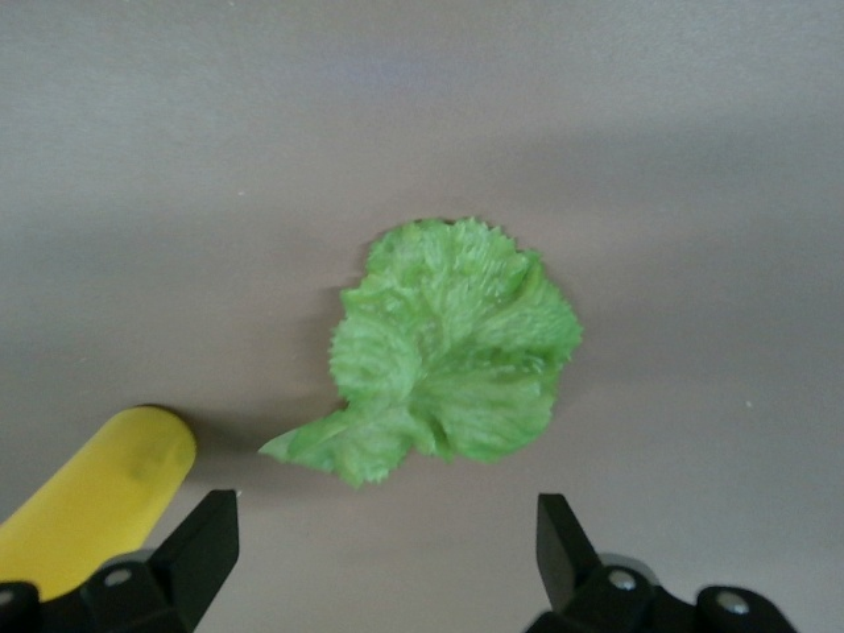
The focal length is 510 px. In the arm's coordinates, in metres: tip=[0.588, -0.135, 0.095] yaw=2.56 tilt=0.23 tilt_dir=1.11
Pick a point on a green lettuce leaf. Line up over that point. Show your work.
Green lettuce leaf: at (455, 339)
Spot straight below the gripper: (395, 392)
Offset right in the picture ~ 0.030 m
Offset up in the picture ~ 0.021 m
Picture right, in the arm's axes = (cos(yaw), sin(yaw)) = (cos(2.56), sin(2.56)) = (-0.836, 0.549)
Picture up, in the arm's axes = (-sin(yaw), cos(yaw)) = (-0.549, -0.836)
Move = offset right * picture right + offset up * picture up = 0.030 * (-0.836, 0.549) + 0.021 * (-0.549, -0.836) = (-0.037, -0.001) m
New position = tip + move = (0.588, -0.135) + (-0.037, -0.001) = (0.551, -0.136) m
Length of the move = sqrt((-0.037)**2 + (-0.001)**2) = 0.037 m
Lined up before the move (within 0.02 m)? 0.037 >= 0.02, so no
